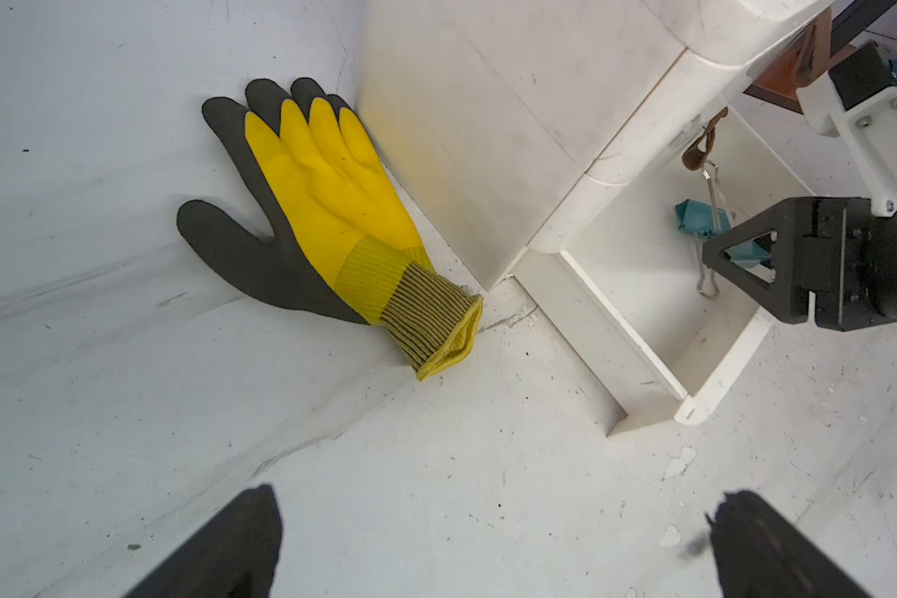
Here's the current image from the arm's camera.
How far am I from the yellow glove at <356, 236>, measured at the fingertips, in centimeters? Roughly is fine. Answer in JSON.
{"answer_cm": 25}
